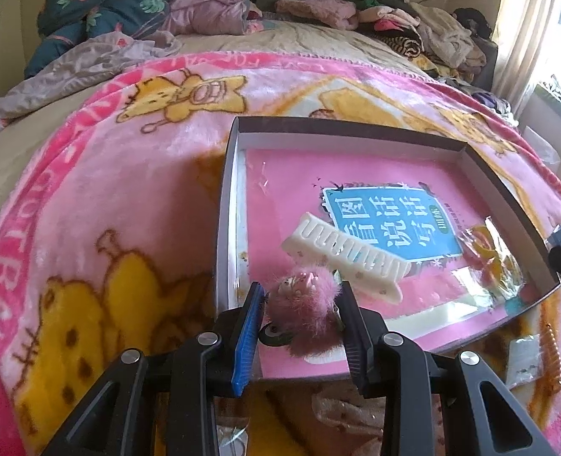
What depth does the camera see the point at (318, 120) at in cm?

24.9

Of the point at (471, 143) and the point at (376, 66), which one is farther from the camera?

point at (376, 66)

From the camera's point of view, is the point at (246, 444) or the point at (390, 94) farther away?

point at (390, 94)

